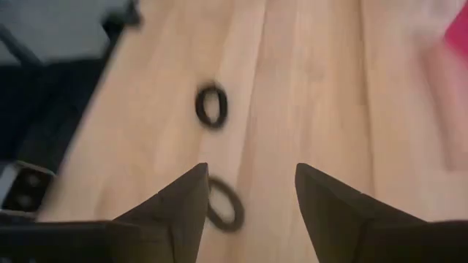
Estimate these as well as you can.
The Euclidean distance from the gripper fingertips to the black spring keychain at column 229, row 226 is 5.6in.
